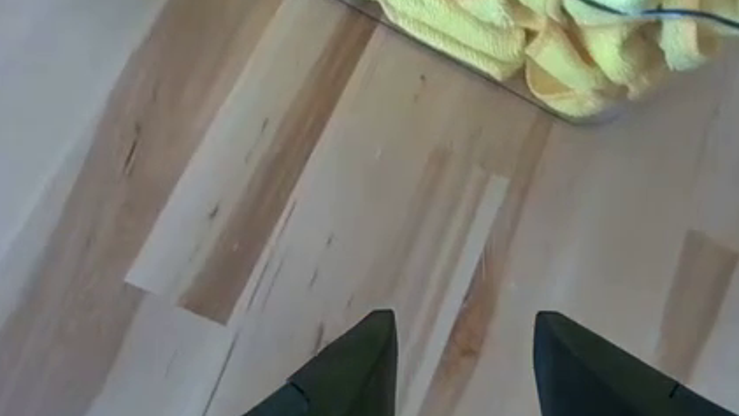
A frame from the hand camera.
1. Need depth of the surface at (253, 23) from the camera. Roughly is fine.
About 27 cm
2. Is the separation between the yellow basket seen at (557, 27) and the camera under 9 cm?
No
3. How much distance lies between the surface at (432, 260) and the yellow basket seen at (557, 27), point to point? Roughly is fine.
About 11 cm
